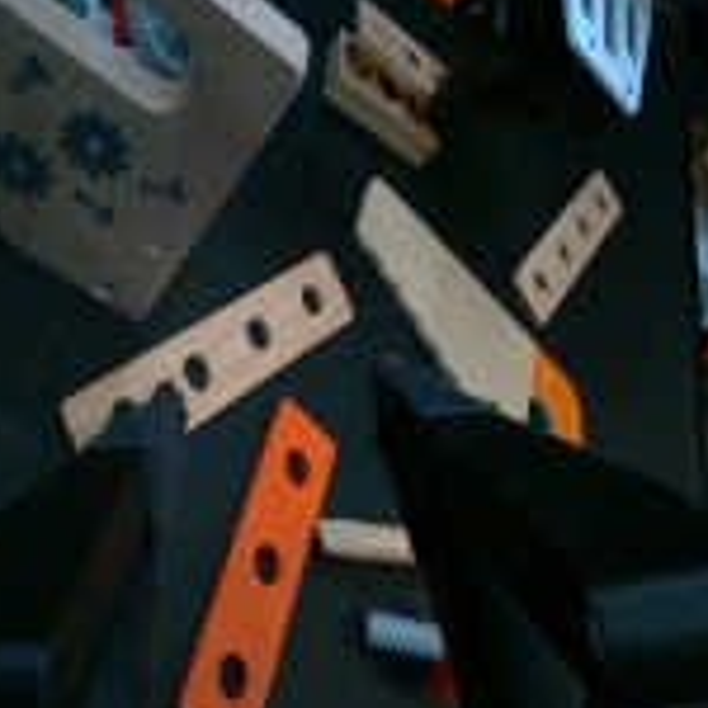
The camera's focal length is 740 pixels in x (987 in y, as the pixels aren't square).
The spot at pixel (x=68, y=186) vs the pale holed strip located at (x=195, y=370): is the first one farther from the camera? no
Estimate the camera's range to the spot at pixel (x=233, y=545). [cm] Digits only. 29
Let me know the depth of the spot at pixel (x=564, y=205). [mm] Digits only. 536
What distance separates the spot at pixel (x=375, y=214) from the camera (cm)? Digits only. 40
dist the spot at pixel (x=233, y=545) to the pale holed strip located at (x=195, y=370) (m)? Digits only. 0.06
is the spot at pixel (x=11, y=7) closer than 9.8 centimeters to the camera no
